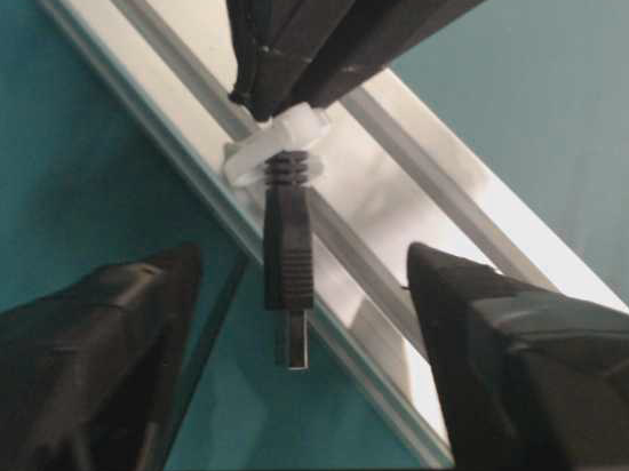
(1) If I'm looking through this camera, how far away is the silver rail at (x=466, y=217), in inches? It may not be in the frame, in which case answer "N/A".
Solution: 6.9 in
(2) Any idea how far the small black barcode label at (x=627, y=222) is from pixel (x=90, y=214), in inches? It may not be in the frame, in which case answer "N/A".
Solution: N/A
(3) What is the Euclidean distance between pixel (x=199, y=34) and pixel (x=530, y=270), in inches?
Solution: 4.2 in
